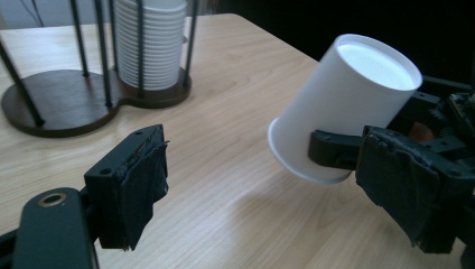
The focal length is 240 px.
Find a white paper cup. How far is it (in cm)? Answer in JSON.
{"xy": [365, 80], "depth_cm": 13.6}
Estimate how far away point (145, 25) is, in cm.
24.6
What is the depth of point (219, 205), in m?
0.22
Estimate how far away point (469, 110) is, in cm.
15.4
